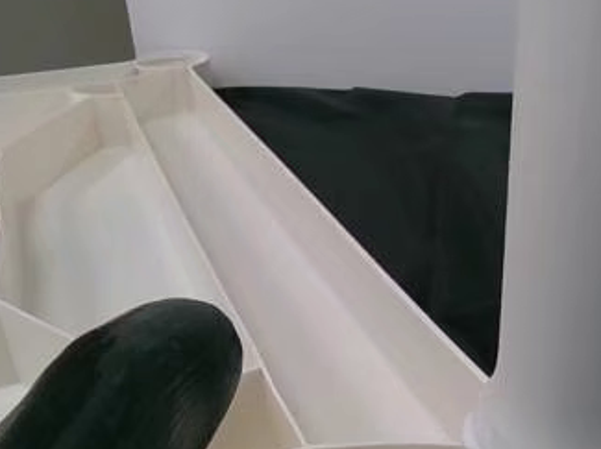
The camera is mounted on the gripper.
**What's the camera depth reading for the point at (130, 329)?**
~8.5 cm

**Which is closer to the camera if you compare the point at (63, 281) and the point at (318, 115)?**
the point at (63, 281)

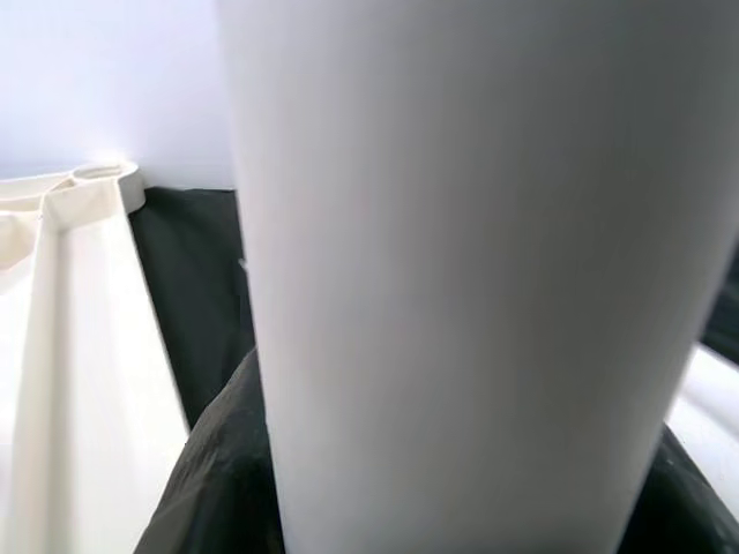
**What's the camera depth reading for the point at (89, 263)?**
~33.4 cm

**Which is closer to the camera if you compare the point at (694, 97) and the point at (125, 298)?**
the point at (694, 97)

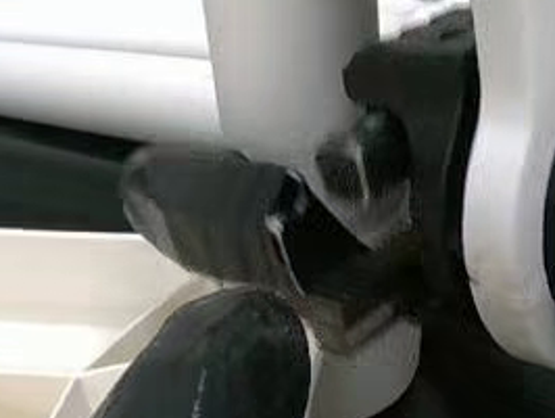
**What's the camera depth reading for the point at (147, 36)?**
~34.8 cm

**Which is closer to the camera if you compare the point at (26, 253) and the point at (97, 157)?**
the point at (26, 253)

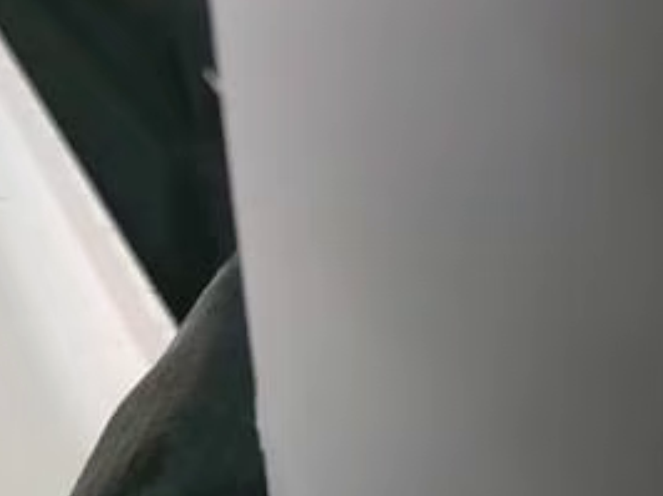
**What's the camera depth reading for the point at (512, 287)?**
~4.9 cm

**Which is closer to the camera if you compare the point at (76, 392) and the point at (459, 377)?**
the point at (459, 377)

